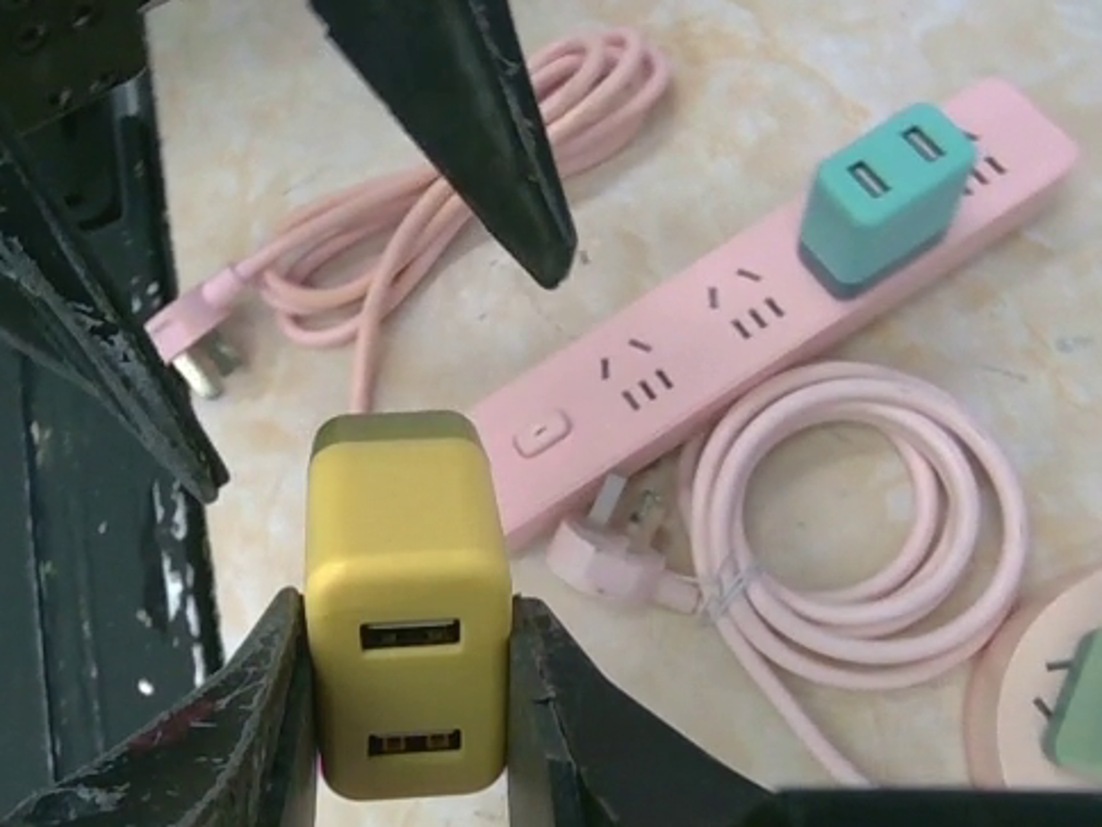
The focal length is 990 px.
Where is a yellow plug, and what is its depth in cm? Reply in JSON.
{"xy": [406, 584], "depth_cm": 11.8}
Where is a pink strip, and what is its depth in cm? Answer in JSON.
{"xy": [768, 333], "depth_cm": 31.2}
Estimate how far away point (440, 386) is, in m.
0.37
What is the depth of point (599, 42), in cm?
35.1
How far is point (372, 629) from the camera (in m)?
0.12
